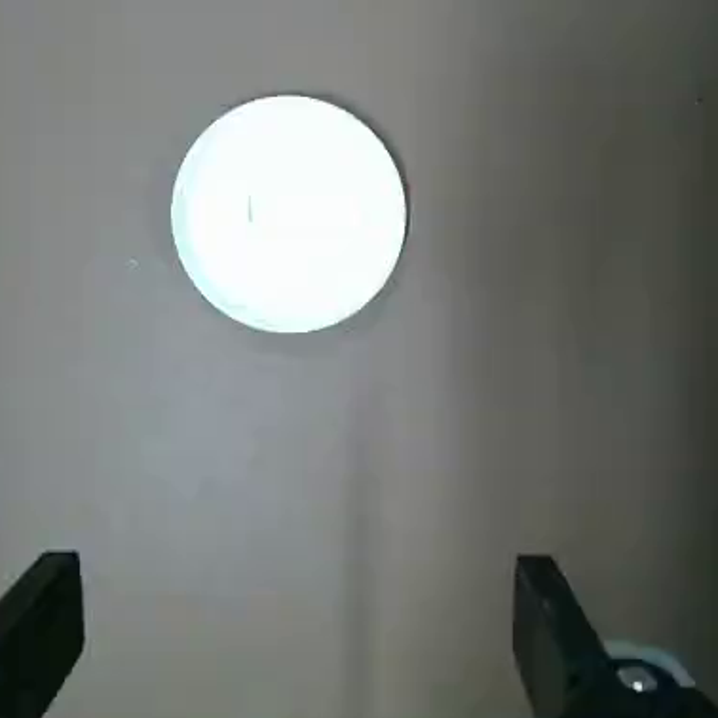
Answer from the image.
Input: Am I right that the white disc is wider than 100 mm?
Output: yes
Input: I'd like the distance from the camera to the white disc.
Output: around 589 mm
